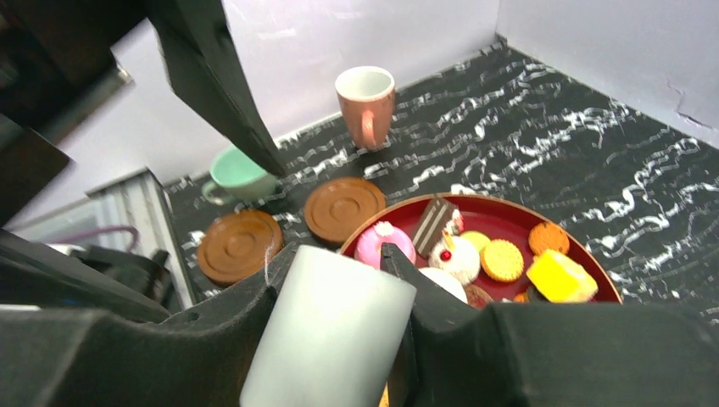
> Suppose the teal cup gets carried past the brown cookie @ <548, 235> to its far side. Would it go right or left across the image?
Right.
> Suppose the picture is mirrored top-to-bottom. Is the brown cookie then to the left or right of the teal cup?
Right.
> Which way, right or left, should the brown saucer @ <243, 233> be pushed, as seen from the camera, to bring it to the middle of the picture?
Right.
